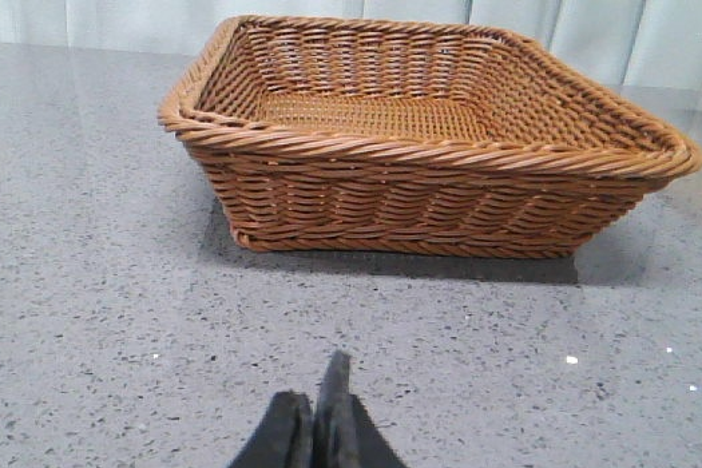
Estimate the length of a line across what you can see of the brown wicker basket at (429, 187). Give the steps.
Physical span ~ 23.2 cm
Opposite edges: (165, 130), (697, 145)
Span in the image = sqrt((697 - 165)**2 + (145 - 130)**2) = 532 px
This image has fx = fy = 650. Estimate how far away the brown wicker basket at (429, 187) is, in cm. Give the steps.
Depth = focal length * physical span / span in the image = 650 * 23.2 / 532 = 28.3 cm
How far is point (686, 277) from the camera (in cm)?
32.8
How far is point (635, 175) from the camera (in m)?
0.273
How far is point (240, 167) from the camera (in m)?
0.273
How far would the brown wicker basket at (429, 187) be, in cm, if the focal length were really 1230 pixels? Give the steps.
Depth = focal length * physical span / span in the image = 1230 * 23.2 / 532 = 53.6 cm
